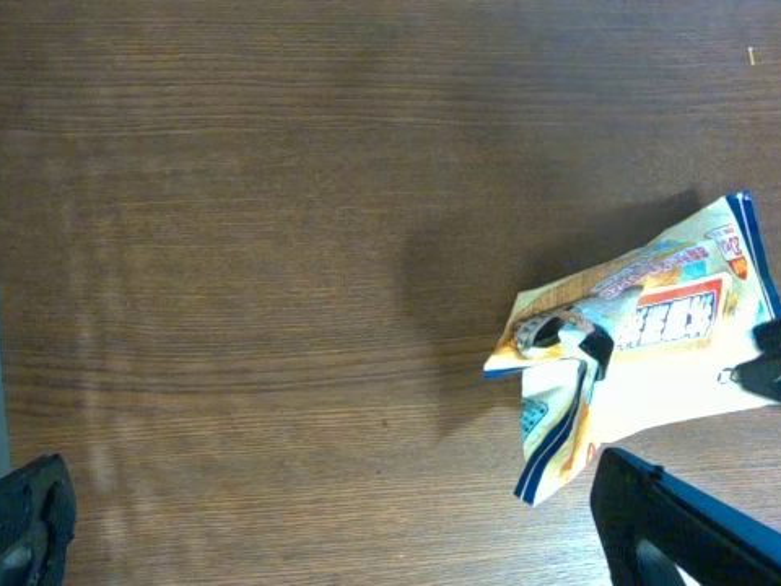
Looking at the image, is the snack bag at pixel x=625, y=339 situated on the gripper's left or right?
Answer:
right
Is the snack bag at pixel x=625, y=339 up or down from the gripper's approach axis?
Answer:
down
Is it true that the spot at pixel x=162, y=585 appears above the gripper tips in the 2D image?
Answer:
no
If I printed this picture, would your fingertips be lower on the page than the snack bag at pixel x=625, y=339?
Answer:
yes
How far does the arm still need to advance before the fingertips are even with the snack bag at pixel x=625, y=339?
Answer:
7.0 in
